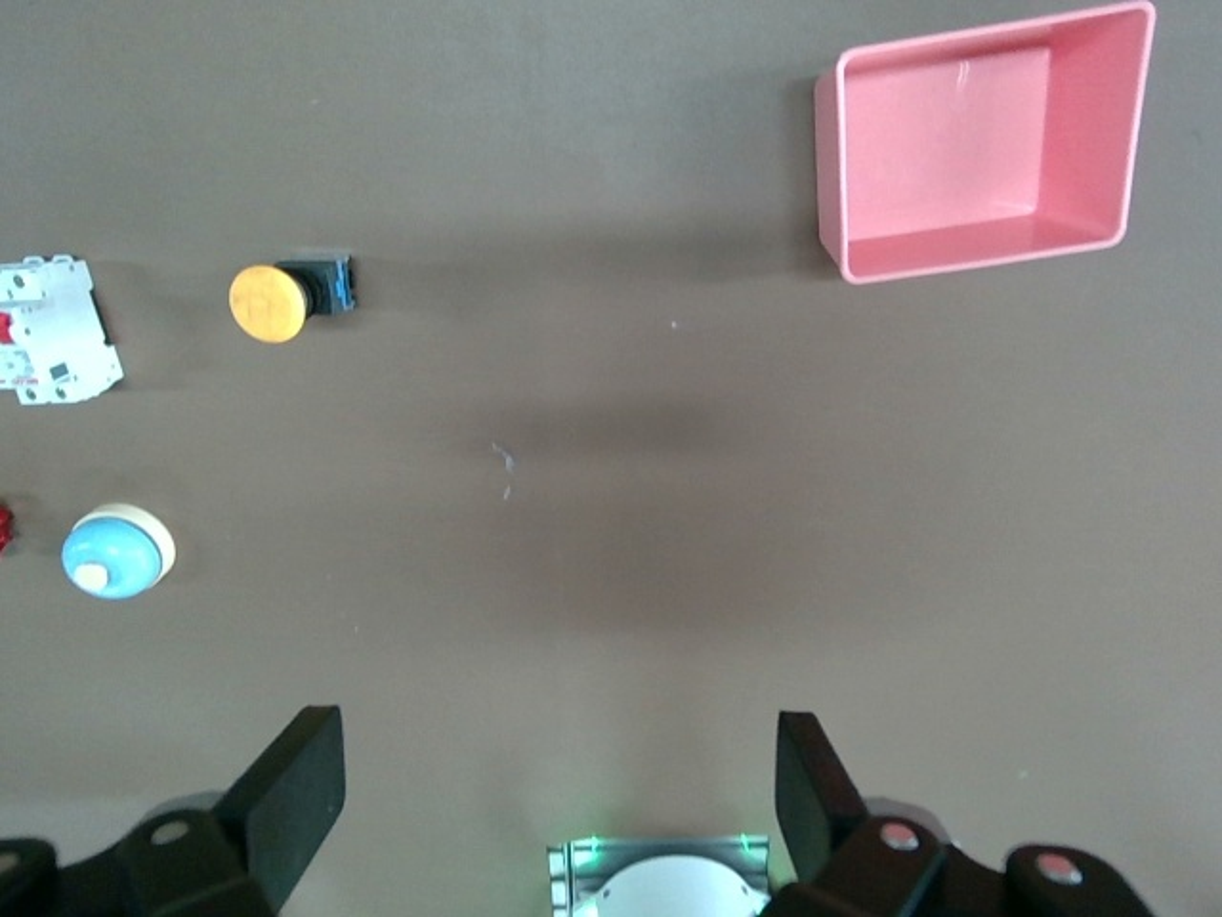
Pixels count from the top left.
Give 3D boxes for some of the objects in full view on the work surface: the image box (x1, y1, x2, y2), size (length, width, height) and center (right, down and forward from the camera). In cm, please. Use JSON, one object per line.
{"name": "blue and white bottle", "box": [61, 504, 176, 600], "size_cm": [5.9, 5.4, 3.9], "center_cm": [-33.1, 6.0, 50.0]}

